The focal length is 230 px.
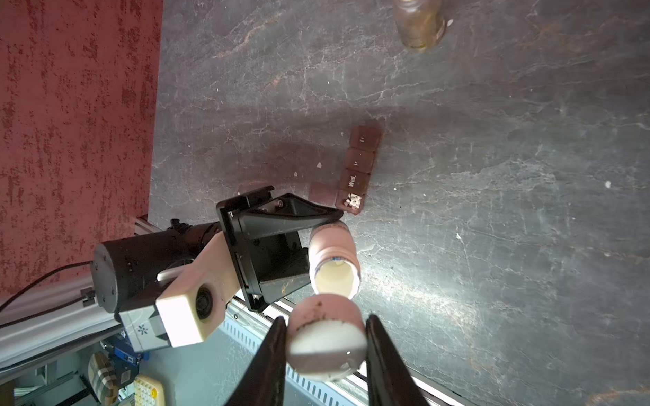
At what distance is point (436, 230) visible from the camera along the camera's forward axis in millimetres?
306

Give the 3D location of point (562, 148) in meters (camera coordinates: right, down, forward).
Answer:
(0.248, -0.054, 0.246)

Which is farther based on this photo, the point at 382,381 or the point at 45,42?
the point at 45,42

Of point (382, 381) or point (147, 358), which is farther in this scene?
point (147, 358)

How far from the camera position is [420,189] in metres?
0.312

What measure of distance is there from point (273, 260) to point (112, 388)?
29.12 inches

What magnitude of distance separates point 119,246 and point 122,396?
0.775 meters

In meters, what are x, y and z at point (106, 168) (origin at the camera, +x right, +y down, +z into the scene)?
(-0.560, -0.084, 0.589)

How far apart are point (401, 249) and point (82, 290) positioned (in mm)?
366

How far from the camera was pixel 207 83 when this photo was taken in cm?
49.9

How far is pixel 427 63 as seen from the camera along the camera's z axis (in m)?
0.299

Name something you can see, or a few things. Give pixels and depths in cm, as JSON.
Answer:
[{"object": "bottle", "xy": [334, 255], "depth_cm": 13.2}, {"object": "containers", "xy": [359, 165], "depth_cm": 32.6}]

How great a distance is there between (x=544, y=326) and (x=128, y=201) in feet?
2.919

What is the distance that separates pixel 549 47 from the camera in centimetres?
24.5

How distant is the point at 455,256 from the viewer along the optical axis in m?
0.298

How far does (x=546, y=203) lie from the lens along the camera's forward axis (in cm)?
25.4

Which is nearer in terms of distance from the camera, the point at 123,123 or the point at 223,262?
the point at 223,262

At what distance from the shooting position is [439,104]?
0.296 metres
